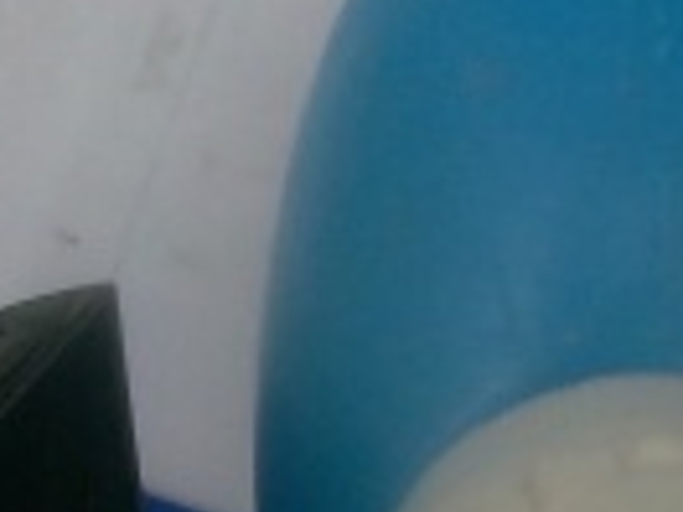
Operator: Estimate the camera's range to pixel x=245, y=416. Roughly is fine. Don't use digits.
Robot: twenty-six centimetres
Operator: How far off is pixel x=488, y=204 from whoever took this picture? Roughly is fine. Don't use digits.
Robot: seven centimetres
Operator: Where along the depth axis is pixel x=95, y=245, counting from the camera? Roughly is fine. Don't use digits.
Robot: twenty-five centimetres
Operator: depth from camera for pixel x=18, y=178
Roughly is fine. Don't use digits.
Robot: twenty-five centimetres
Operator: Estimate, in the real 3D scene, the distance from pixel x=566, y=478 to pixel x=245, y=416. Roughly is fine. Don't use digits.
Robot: twenty-one centimetres
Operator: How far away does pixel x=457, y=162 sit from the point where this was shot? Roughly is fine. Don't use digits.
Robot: seven centimetres
